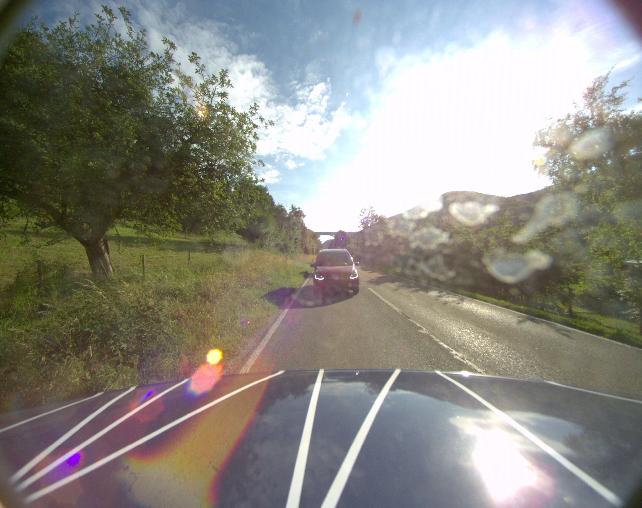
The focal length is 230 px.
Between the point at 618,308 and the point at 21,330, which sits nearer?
the point at 21,330

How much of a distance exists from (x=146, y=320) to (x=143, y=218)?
5178mm

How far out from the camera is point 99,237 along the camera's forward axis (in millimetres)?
5309

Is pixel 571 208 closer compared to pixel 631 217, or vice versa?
pixel 631 217

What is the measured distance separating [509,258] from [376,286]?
611 centimetres

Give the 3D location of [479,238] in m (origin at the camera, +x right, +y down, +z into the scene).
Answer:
(9.90, -1.12, 14.16)

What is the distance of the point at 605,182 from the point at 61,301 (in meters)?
20.4

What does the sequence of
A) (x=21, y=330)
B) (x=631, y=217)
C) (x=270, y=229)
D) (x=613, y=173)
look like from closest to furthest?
(x=21, y=330)
(x=631, y=217)
(x=613, y=173)
(x=270, y=229)

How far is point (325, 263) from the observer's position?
1016cm

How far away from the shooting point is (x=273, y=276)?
42.9ft

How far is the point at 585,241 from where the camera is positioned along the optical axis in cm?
949

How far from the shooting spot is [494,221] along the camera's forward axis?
1083cm

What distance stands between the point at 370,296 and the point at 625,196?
11129mm

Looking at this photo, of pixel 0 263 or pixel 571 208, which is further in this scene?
pixel 571 208

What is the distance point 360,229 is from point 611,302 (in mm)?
43260

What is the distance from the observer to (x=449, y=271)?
649 inches

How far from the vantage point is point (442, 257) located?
15.3 metres

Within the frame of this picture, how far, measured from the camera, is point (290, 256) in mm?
26452

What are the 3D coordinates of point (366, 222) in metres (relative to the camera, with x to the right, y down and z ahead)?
(10.09, -7.60, 51.11)

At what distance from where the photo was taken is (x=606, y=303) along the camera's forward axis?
33.7 ft

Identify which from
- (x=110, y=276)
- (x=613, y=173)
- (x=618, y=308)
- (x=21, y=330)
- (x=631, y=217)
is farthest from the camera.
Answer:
(x=618, y=308)

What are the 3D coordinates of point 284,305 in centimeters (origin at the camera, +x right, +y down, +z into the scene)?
(-131, 167, 775)

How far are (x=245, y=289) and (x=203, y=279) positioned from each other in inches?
65.4
